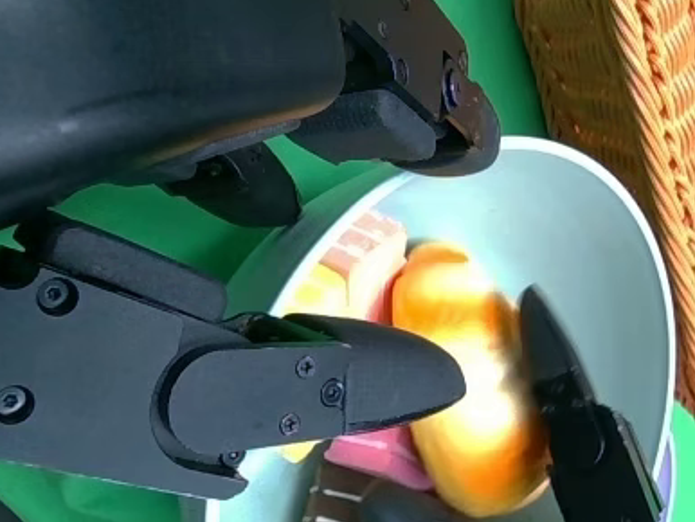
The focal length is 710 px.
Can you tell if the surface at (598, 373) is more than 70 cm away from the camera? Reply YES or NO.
NO.

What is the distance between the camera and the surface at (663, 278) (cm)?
26.6

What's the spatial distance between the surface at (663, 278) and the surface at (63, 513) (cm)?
24.2

